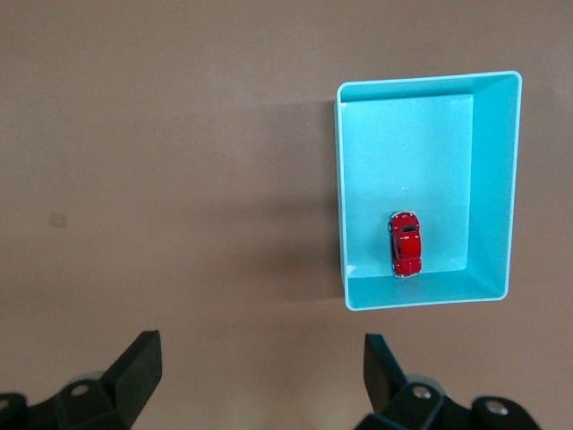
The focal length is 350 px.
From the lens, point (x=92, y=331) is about 62.0 cm away.
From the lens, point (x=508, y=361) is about 63.8 cm away.
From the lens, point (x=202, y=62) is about 53.0 cm away.
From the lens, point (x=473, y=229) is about 57.4 cm away.
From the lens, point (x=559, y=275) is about 60.5 cm away.
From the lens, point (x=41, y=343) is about 62.5 cm away.
